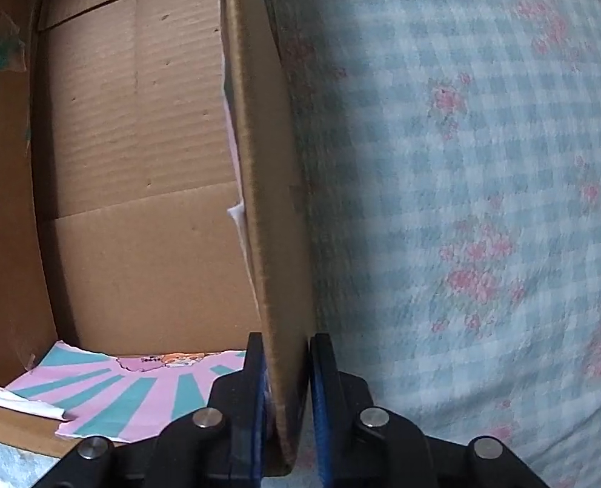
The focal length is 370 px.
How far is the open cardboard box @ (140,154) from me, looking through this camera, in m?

roughly 0.19 m

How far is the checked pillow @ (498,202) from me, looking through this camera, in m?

roughly 0.18 m

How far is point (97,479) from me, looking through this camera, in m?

roughly 0.05 m

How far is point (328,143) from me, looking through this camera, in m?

roughly 0.18 m

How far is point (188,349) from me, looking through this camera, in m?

roughly 0.20 m

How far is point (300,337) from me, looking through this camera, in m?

roughly 0.11 m

